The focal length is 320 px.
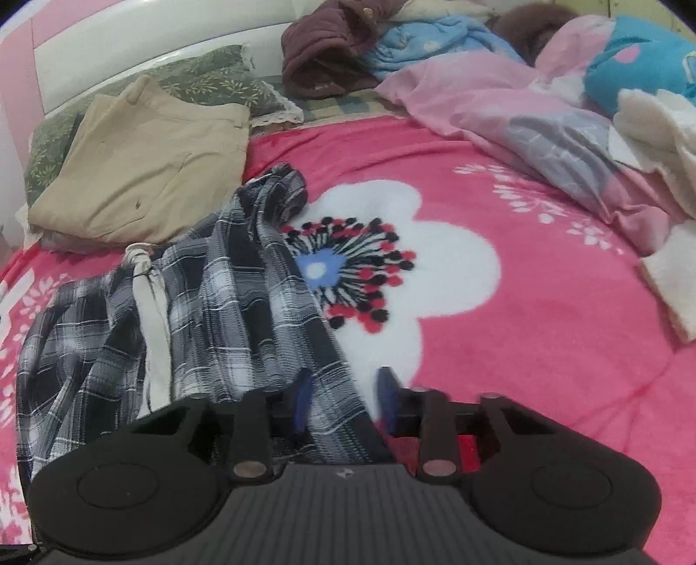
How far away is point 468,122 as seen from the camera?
0.370 meters

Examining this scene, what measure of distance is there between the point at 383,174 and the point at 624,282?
0.839 feet

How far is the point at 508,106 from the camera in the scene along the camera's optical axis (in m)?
0.331

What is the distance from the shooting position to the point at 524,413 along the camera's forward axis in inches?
2.99

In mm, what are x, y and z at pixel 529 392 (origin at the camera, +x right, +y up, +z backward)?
(98, -51, -148)

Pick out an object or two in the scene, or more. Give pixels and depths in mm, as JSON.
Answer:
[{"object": "pink floral blanket", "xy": [522, 304], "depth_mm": 189}, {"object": "green pillow", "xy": [208, 78], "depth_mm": 407}]

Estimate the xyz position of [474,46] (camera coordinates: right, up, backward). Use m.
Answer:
(0.280, 0.544, -0.510)

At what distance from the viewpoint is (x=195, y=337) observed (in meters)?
0.185

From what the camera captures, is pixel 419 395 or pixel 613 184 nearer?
pixel 419 395

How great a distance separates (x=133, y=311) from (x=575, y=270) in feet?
1.045

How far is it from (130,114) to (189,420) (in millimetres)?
420

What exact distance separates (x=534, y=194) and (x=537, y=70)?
472mm

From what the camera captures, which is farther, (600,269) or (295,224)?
(295,224)

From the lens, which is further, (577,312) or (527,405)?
(577,312)

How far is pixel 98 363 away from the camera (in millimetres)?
152

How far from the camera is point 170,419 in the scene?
73mm

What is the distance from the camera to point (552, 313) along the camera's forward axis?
0.180 m

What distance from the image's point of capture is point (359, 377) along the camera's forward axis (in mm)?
170
